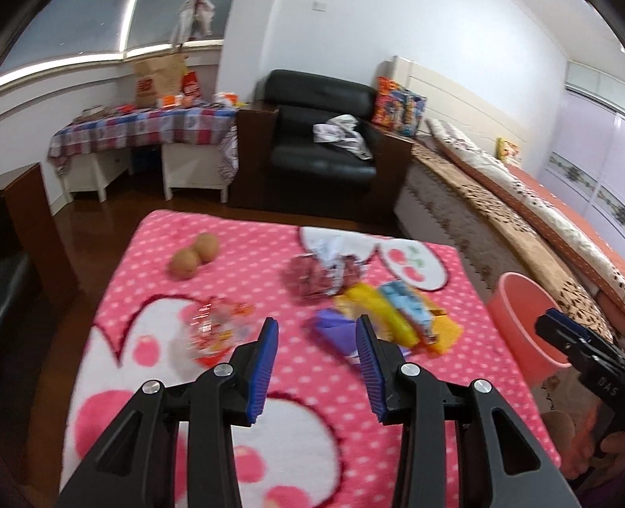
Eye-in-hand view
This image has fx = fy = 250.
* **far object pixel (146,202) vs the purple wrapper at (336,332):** Pixel (146,202)
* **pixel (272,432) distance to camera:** 16 cm
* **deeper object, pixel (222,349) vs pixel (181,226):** Pixel (181,226)
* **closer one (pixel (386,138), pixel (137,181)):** Pixel (386,138)
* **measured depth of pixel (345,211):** 135 cm
